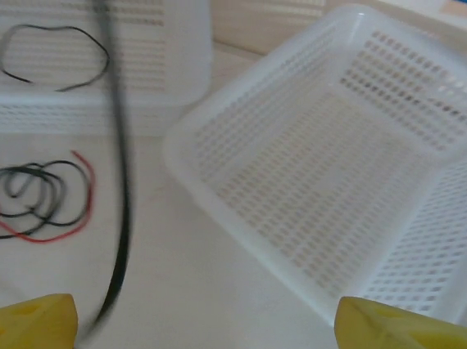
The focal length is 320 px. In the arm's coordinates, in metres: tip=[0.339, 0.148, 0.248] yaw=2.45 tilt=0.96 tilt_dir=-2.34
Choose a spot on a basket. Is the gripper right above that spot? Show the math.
Basket: pixel (325, 158)
Spot straight below the gripper: (177, 348)
Error right in the image ≈ 0.175 m
Error up in the image ≈ 0.220 m
Image right, in the arm's axes = (cos(yaw), sin(yaw)) = (cos(2.45), sin(2.45)) = (-0.770, 0.638)
Image up, in the arm's axes = (-sin(yaw), cos(yaw)) = (-0.638, -0.770)
Move = error right × image right + error up × image up = 0.175 × (-0.770, 0.638) + 0.220 × (-0.638, -0.770) = (-0.275, -0.058) m
Target = tip + move = (0.339, 0.148) + (-0.275, -0.058) = (0.064, 0.090) m
Length of the move = √((-0.275)² + (-0.058)²) = 0.281 m
Lined up (within 0.02 m)? 0.281 ≥ 0.02, so no
